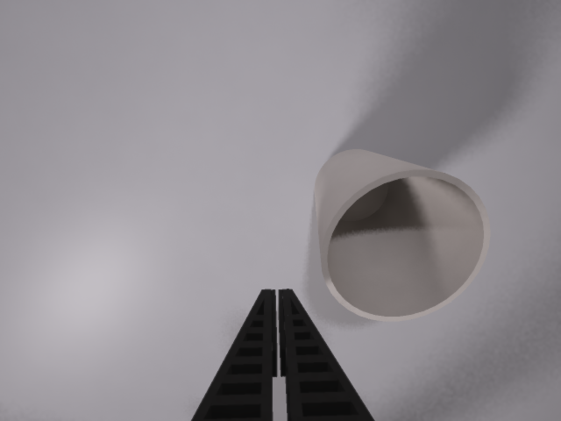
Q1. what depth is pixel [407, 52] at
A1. Roughly 8.4 inches.

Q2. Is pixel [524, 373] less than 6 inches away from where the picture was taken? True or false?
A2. False

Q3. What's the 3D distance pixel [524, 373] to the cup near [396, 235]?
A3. My estimate is 9.3 inches.

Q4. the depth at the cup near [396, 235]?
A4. Roughly 8.7 inches from the viewpoint.

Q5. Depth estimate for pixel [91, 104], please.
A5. I'd say 8.4 inches.

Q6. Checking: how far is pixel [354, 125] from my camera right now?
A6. Maybe 9.0 inches.

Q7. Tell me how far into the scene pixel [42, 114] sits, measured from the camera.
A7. About 8.4 inches.

